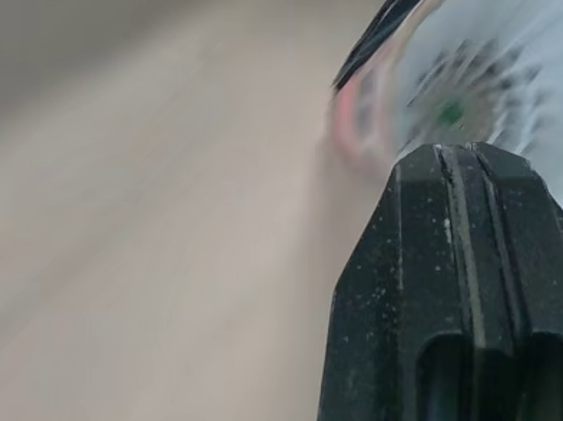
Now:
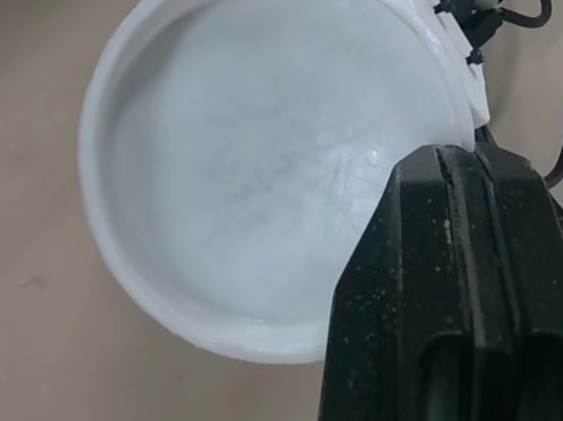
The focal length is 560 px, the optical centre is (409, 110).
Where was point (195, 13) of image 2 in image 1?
moved
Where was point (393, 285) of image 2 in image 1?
on the gripper
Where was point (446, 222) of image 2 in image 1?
on the gripper
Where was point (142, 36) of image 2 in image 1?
moved
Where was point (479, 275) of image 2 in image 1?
on the gripper
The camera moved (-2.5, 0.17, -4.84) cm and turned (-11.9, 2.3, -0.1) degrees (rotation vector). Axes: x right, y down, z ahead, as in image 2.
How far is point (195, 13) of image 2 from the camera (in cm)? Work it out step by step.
Match in image 1: it moved, so can't triangulate
Depth by eye ~ 9.9 cm
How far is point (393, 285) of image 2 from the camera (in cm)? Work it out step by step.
Match in image 1: it moves with the camera, so can't triangulate
Depth by eye ~ 6.3 cm
